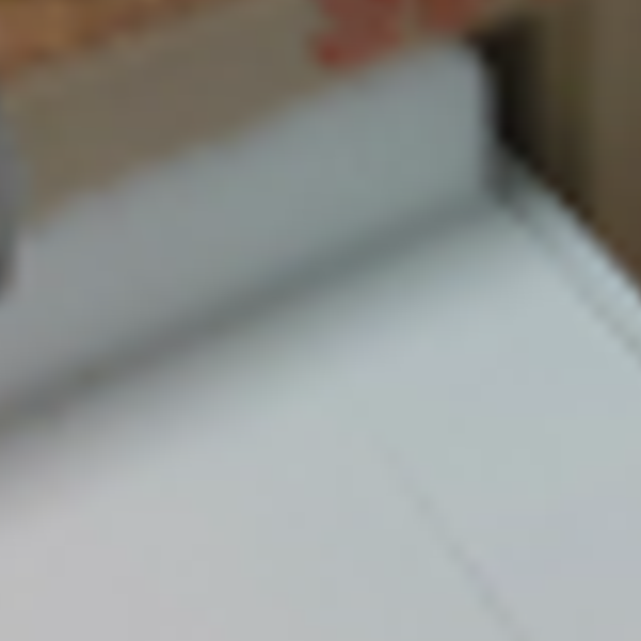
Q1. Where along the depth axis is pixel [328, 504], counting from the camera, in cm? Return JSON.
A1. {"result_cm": 42.1}

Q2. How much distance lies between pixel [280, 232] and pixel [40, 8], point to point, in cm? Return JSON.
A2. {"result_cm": 10.4}

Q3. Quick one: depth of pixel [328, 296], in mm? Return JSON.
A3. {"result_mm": 466}

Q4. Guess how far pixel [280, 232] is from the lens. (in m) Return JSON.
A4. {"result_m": 0.460}

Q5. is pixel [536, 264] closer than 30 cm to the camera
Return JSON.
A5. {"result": false}

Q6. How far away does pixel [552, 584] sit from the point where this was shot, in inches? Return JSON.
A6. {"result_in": 15.8}

